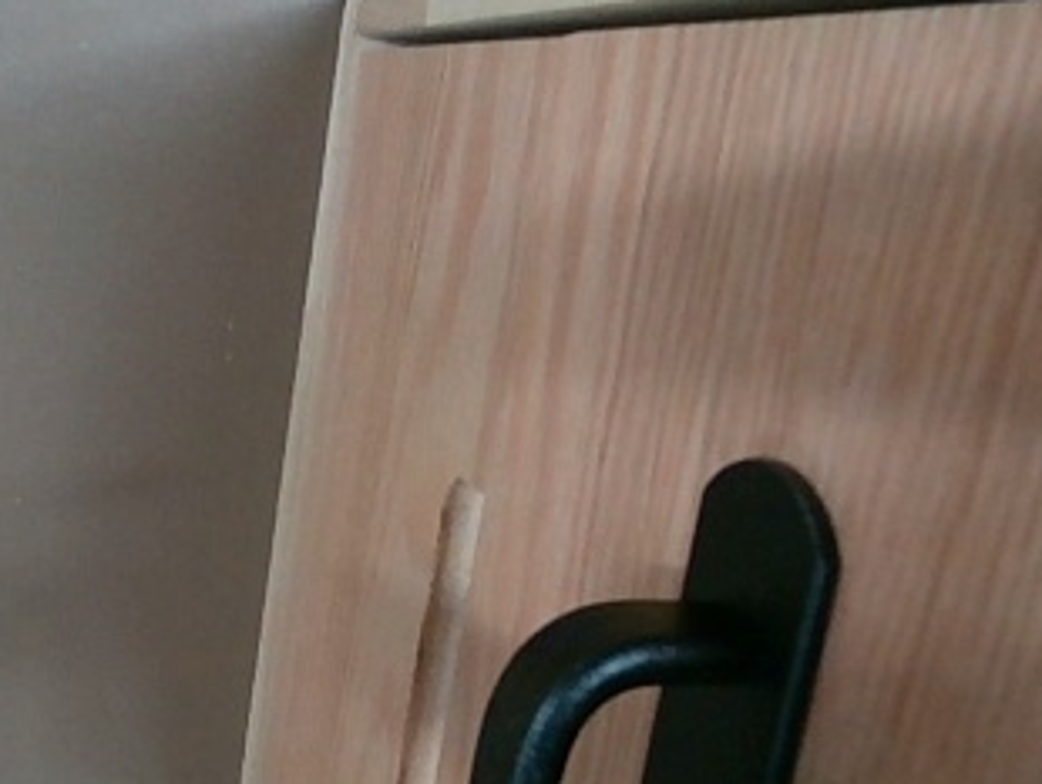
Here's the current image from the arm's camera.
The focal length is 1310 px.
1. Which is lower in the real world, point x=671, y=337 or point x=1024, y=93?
Point x=671, y=337
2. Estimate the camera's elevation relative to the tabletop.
40.0 cm
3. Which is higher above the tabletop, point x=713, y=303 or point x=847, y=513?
Point x=847, y=513
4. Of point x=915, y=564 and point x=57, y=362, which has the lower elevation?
Point x=57, y=362
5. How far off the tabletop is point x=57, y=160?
0.0 cm
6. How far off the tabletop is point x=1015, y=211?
28.9 cm
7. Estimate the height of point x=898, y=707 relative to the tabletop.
28.9 cm
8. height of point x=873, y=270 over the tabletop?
26.8 cm
